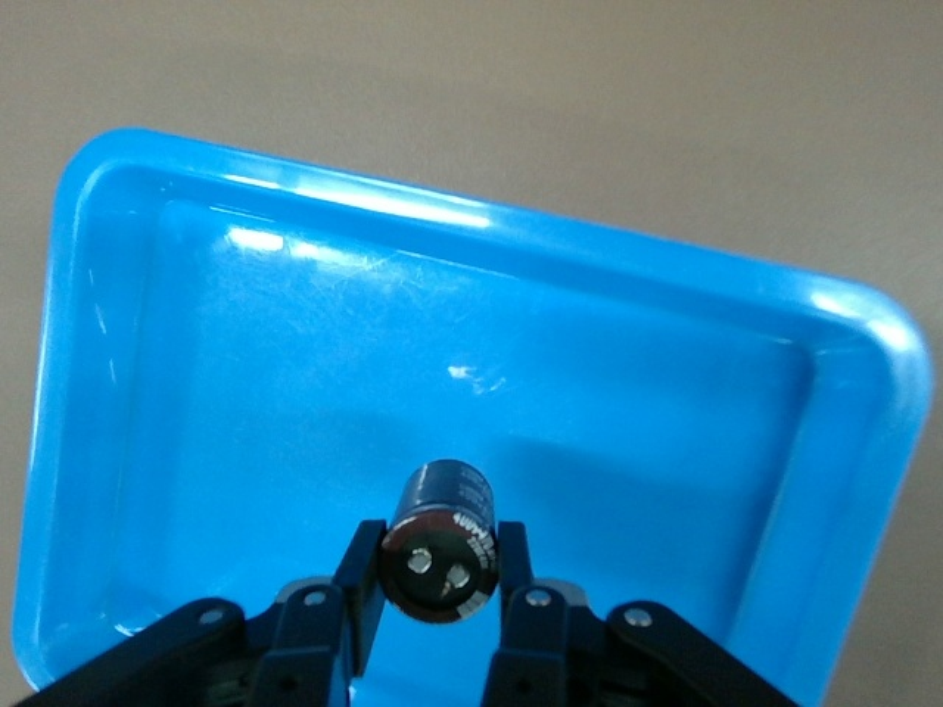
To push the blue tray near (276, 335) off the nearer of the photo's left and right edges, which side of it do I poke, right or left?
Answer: right
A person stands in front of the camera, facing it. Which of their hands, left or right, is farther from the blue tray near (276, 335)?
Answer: left
